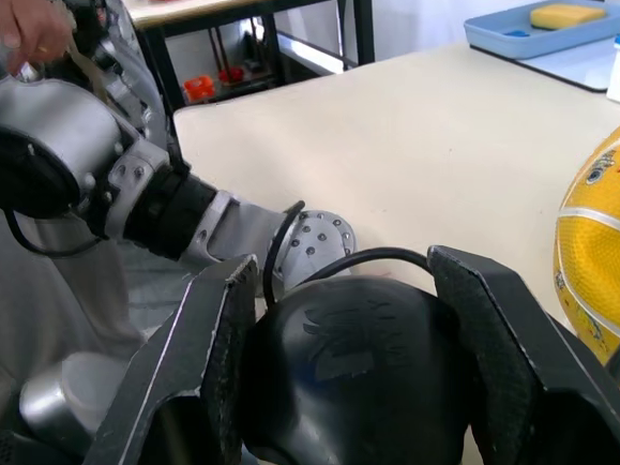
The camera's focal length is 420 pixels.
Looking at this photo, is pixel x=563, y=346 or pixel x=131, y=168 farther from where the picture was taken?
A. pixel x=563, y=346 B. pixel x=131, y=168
B.
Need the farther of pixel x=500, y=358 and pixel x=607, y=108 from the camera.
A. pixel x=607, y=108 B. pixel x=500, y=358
A.
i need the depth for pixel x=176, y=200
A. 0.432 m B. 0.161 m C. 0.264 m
C.
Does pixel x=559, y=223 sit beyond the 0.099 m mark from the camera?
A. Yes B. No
A.
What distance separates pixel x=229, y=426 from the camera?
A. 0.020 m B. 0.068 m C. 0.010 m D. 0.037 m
B.
